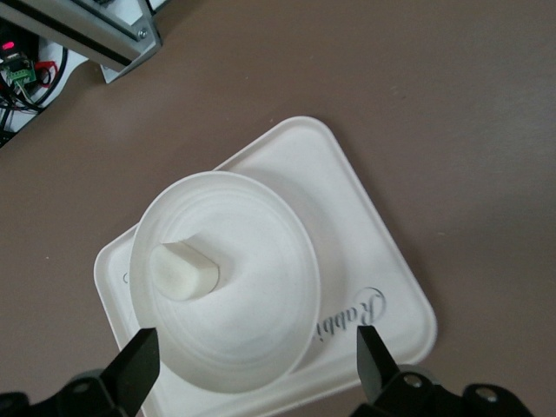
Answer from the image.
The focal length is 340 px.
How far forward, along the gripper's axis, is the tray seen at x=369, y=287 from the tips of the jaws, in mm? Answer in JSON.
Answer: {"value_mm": 107}
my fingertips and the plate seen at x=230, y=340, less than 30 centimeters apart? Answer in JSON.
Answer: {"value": true}
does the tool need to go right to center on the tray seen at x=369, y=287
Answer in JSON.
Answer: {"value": true}
